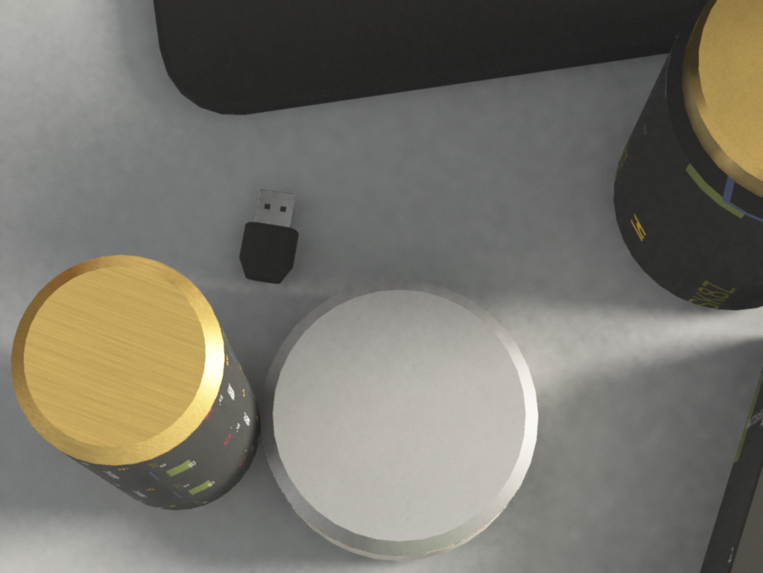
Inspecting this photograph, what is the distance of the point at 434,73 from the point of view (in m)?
0.56

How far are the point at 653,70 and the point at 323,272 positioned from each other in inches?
5.21

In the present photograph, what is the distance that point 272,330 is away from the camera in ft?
1.80

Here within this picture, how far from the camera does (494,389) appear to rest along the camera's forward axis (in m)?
0.51

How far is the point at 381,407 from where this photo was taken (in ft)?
1.67

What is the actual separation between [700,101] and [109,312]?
15.9cm

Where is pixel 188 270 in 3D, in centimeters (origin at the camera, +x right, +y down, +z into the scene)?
(-6.4, -0.5, 55.4)

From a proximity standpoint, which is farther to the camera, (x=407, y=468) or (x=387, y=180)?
(x=387, y=180)

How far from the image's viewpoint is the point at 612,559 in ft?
1.75

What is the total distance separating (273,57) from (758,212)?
0.619 feet

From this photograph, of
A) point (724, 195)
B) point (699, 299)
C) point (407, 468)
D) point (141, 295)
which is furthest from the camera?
point (699, 299)

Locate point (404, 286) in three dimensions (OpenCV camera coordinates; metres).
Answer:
(0.007, 0.000, 0.518)

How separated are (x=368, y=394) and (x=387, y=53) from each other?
0.400 ft

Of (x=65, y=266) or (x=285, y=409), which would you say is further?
(x=65, y=266)

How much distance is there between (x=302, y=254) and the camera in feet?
1.82

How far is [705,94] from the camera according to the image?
1.405 feet

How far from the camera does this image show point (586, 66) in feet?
1.87

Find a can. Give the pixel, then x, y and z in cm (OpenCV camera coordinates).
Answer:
(136, 382), at (-6.0, 2.3, 41.0)
